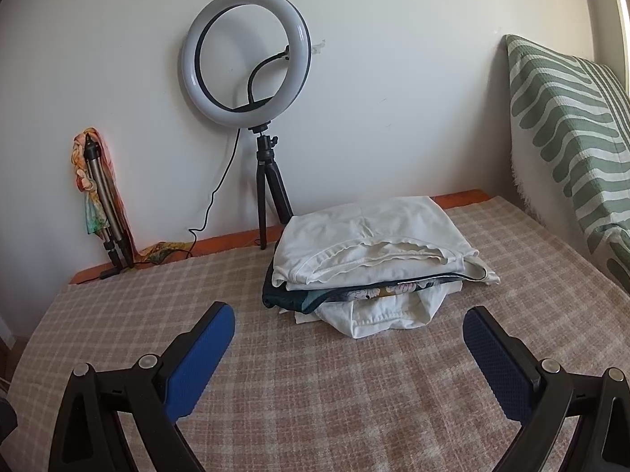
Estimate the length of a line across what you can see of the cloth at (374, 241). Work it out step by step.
Actual size ≈ 25.5 cm
Endpoints: (276, 248), (463, 236)
Apparent size = √((463 - 276)² + (248 - 236)²) = 187 px
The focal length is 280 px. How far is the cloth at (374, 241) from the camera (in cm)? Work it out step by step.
Distance from the camera = focal length · actual size / apparent size = 280 · 25.5 / 187 = 38.2 cm
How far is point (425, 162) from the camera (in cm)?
60.3
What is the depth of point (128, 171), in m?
0.46
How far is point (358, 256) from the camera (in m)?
0.35
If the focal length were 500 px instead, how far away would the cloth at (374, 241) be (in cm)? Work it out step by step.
Distance from the camera = focal length · actual size / apparent size = 500 · 25.5 / 187 = 68.2 cm
